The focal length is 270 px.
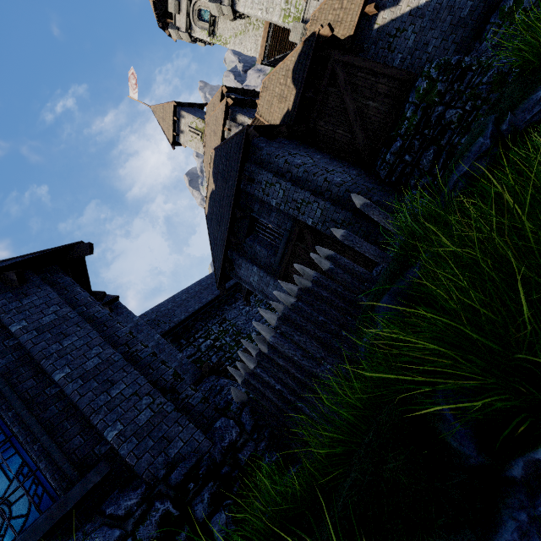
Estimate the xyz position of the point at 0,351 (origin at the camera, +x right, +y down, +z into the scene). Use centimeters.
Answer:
(-505, 151, 506)

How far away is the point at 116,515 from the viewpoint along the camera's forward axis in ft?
11.9

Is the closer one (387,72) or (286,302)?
(286,302)

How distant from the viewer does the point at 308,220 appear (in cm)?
908

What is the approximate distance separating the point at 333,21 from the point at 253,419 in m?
15.7

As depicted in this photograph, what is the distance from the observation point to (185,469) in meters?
4.16

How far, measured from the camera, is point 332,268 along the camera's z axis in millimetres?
5523

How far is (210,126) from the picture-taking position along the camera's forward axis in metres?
18.4

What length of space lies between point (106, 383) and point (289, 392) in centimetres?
333

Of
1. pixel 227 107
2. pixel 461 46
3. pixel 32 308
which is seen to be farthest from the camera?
pixel 227 107

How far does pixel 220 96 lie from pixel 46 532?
2158 centimetres

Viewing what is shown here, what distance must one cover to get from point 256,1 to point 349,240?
39.0 m

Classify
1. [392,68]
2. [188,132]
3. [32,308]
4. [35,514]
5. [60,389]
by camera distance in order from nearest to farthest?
[35,514] → [60,389] → [32,308] → [392,68] → [188,132]

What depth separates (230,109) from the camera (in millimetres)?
15891

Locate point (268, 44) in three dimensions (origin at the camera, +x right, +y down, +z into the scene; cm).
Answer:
(-27, -2863, 3425)

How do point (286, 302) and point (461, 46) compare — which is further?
point (461, 46)

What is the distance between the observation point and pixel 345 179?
344 inches

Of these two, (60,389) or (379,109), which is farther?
(379,109)

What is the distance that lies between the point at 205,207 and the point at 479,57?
1230cm

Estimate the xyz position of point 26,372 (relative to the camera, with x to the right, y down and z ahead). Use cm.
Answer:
(-442, 184, 490)

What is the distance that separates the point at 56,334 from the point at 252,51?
42886 mm

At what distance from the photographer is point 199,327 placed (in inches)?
853

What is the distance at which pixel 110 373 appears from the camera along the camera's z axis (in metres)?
5.05
